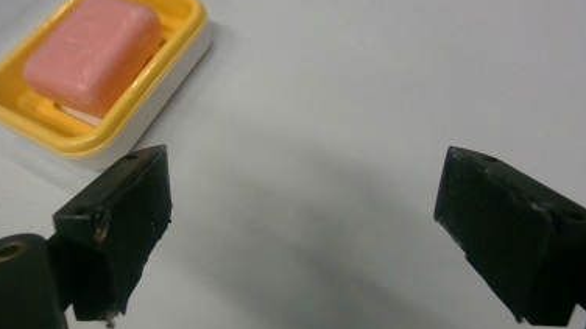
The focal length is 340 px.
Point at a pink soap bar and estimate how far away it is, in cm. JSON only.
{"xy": [86, 61], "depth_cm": 19.2}
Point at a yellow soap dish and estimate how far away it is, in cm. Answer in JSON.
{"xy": [91, 144], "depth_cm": 17.5}
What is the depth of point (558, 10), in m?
0.25
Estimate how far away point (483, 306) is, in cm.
16.3
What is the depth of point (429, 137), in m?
0.21
